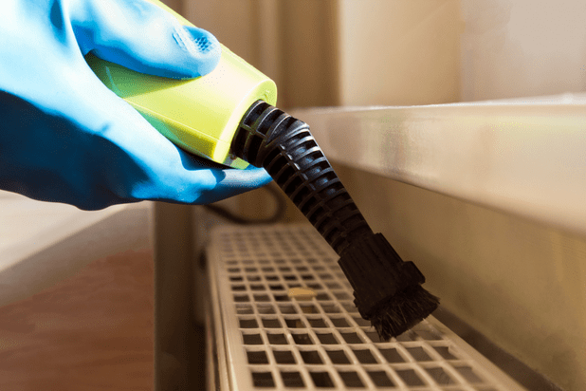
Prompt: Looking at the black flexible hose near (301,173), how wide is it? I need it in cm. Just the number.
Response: 2.9

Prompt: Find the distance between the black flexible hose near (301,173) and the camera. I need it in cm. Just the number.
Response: 35.0

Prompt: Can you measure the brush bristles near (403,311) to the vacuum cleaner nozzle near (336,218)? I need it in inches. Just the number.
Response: 2.3

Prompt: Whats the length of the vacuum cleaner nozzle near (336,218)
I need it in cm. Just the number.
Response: 14.4

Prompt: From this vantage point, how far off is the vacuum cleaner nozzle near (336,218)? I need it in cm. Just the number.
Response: 34.4

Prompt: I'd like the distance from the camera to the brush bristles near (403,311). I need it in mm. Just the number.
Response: 337

